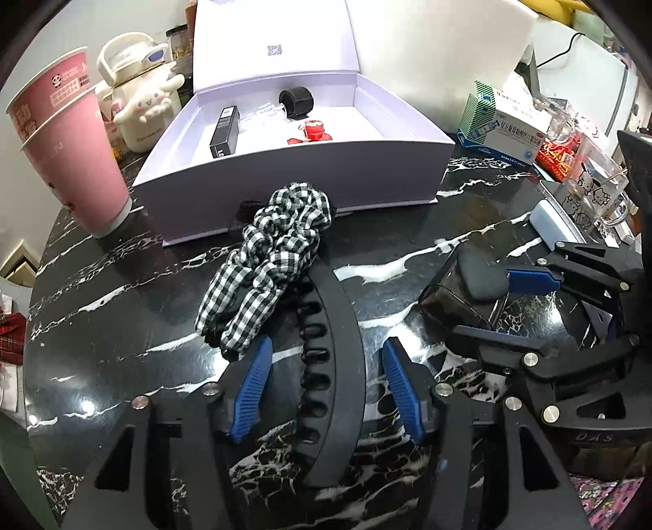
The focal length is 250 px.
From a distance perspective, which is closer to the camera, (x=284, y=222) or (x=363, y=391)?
(x=363, y=391)

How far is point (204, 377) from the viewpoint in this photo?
11.5 centimetres

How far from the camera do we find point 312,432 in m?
0.09

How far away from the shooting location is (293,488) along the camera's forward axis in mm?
87

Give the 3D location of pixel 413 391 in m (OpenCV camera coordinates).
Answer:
(0.031, 0.041, 0.077)

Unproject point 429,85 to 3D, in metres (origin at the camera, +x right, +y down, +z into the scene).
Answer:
(0.132, -0.242, 0.229)

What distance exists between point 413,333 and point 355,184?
0.338 feet

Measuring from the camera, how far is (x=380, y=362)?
12.3 centimetres

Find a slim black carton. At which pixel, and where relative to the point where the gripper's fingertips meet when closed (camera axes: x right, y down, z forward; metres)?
(224, 130), offset (-0.100, -0.180, 0.075)

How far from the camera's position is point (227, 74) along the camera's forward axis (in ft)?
0.75

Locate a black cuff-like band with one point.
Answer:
(296, 100)

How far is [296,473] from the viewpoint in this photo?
9.1 centimetres

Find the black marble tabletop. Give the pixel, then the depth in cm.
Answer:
(122, 326), 12.7 cm

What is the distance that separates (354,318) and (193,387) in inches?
3.69

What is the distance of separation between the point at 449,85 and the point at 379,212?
23.0 cm

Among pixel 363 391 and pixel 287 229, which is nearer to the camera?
pixel 363 391

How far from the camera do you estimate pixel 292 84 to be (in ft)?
0.84

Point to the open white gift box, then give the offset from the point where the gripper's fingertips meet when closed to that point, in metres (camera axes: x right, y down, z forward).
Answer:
[285,171], offset (-0.023, -0.098, 0.011)

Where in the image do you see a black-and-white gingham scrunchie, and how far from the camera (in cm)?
[269,252], 11.6 cm

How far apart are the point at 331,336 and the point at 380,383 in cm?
3.7

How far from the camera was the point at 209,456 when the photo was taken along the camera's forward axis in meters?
0.05
